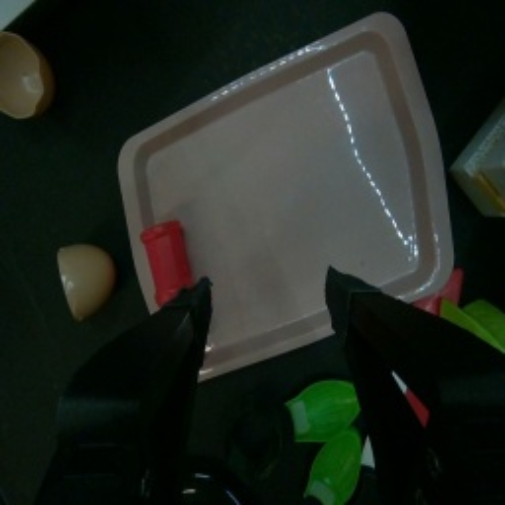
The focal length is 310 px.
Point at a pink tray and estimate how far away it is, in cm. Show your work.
Location: (296, 168)
Edges: (134, 264), (437, 139)
Apparent span = sqrt((437 - 134)^2 + (264 - 139)^2) = 328 px
Actual span ≈ 22.2 cm
Depth = focal length * actual span / apparent span = 310 * 22.2 / 328 = 21.0 cm
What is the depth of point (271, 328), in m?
0.230
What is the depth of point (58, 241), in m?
0.247
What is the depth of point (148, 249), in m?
0.217
